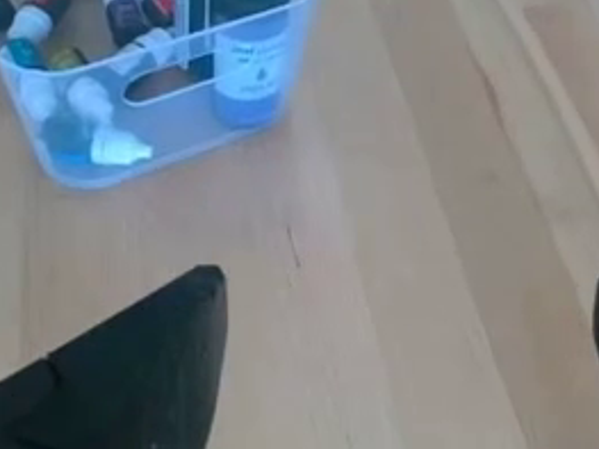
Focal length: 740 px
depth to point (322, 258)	327 millimetres
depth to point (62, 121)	309 millimetres
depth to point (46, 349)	294 millimetres
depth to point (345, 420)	286 millimetres
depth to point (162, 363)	85 millimetres
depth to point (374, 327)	310 millimetres
